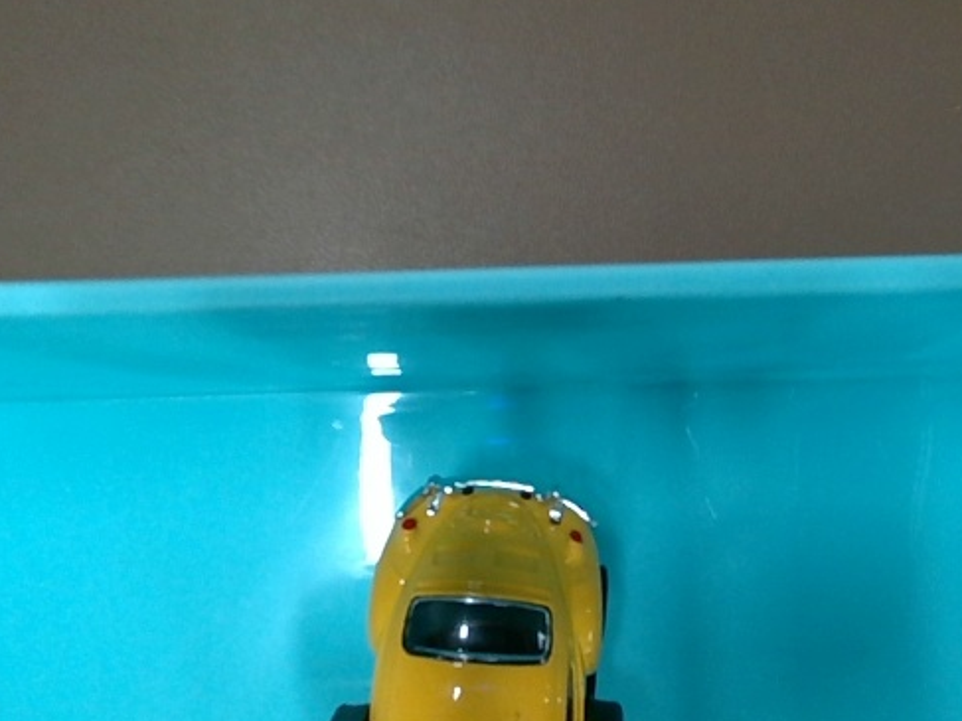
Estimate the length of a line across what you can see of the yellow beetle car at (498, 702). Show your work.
Real size ~ 3.7 cm
Endpoints: (373, 698), (584, 705)
Size in pixels = sqrt((584 - 373)**2 + (705 - 698)**2) = 211 px
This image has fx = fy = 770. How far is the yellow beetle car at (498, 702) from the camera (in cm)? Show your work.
Distance from the camera = focal length * real size / size in pixels = 770 * 3.7 / 211 = 13.5 cm
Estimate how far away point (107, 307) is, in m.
0.093
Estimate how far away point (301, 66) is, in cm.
17.3
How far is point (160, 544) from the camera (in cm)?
18.0
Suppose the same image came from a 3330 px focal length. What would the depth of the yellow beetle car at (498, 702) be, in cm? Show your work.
Distance from the camera = focal length * real size / size in pixels = 3330 * 3.7 / 211 = 58.4 cm
